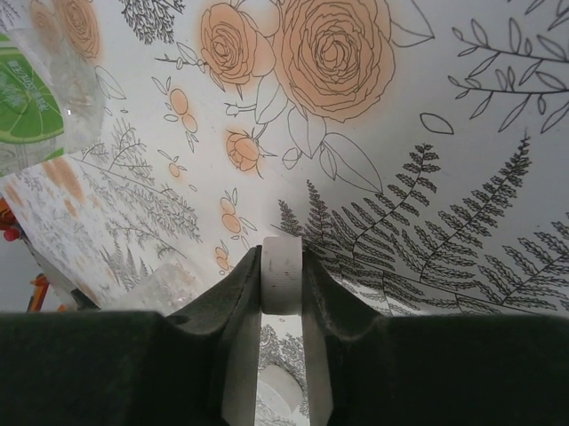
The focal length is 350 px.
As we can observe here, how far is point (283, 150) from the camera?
0.128 metres

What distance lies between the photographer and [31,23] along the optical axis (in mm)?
205

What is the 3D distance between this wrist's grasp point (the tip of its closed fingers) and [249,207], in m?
0.027

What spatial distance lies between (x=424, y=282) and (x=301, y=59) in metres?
0.082

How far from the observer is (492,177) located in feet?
0.288

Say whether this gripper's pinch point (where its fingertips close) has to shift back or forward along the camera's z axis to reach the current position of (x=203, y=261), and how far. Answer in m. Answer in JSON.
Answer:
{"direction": "forward", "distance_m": 0.067}

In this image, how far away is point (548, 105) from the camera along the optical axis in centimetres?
7.4

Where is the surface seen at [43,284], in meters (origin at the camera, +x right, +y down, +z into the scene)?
(-0.522, 0.157, 0.743)

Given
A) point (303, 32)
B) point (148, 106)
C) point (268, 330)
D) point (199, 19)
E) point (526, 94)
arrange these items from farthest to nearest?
point (268, 330)
point (148, 106)
point (199, 19)
point (303, 32)
point (526, 94)

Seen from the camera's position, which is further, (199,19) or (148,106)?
(148,106)

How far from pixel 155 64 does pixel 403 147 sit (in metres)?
0.114

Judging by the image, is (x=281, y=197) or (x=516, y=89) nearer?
(x=516, y=89)

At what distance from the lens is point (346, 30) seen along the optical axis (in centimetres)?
9.3

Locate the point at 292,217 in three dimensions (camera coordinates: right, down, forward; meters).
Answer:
(0.002, 0.003, 0.144)

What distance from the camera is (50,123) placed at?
7.00 inches

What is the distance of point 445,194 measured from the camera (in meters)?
0.097

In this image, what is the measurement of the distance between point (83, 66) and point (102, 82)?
0.56 inches

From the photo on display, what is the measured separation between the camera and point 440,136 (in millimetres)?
91

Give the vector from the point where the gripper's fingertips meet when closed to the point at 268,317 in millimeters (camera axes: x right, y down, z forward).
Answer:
(-9, 41, 49)

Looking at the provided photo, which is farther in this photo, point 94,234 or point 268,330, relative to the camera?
point 94,234

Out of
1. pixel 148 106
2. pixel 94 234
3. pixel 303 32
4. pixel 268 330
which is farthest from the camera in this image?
pixel 94 234

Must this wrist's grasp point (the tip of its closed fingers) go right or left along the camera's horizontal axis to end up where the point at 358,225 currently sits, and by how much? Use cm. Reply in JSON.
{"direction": "right", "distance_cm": 2.7}

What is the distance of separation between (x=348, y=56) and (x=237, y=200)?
8.5cm

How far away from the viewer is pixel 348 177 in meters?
0.116

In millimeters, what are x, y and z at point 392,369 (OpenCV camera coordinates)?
(14, 20, 44)

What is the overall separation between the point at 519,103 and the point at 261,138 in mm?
82

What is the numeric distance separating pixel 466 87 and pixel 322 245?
7.8cm
